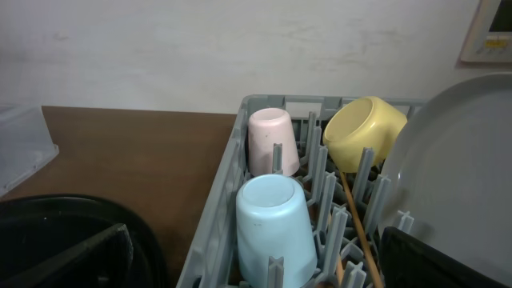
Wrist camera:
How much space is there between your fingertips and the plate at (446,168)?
Estimated at 25.6 centimetres.

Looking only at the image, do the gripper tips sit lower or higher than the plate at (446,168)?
The gripper tips are lower in the image.

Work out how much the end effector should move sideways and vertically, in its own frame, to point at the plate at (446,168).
It's 19.4 centimetres right and 6.0 centimetres down in the gripper's frame.

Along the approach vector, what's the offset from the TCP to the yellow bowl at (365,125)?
About 24.1 centimetres, forward only.

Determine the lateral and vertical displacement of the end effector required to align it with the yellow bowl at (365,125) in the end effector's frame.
You'd move 14.1 centimetres right and 4.6 centimetres down.

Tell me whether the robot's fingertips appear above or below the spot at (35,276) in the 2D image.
In the 2D image, the robot's fingertips are above the spot at (35,276).

